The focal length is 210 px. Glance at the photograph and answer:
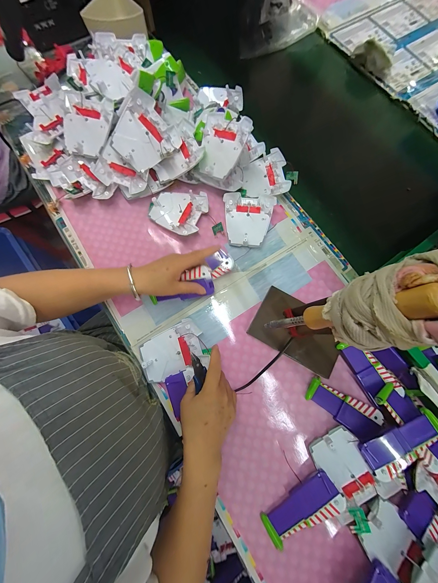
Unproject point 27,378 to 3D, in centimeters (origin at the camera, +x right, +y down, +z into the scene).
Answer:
(-18.3, 8.3, 20.4)

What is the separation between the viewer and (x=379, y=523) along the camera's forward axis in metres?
0.29

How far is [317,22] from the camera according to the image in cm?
53.8

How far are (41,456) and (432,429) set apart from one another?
48.0 centimetres

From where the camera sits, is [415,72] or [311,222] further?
[415,72]

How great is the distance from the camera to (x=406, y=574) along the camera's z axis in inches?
10.92

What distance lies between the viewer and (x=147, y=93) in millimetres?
356

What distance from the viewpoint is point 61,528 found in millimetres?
164

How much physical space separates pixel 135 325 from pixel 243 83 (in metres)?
0.73

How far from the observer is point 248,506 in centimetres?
32.2

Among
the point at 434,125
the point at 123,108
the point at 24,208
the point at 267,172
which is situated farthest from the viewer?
the point at 24,208

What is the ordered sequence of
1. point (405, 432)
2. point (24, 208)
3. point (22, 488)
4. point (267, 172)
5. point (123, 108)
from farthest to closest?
point (24, 208) > point (267, 172) > point (123, 108) > point (405, 432) > point (22, 488)

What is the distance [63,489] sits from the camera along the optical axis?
0.18 meters

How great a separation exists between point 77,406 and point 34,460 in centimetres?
4.9

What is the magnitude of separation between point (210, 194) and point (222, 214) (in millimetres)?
56

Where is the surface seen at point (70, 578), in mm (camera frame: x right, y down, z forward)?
(-108, 208, 157)

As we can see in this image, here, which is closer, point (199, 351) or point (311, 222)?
point (199, 351)

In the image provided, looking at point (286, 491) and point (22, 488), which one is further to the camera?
point (286, 491)

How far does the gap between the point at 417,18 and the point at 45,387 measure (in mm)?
1184

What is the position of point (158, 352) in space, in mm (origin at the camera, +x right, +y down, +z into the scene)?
(-103, 104, 364)

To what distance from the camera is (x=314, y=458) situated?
32.9cm

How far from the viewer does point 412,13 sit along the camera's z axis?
569 millimetres

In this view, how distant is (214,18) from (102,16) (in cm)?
35.3
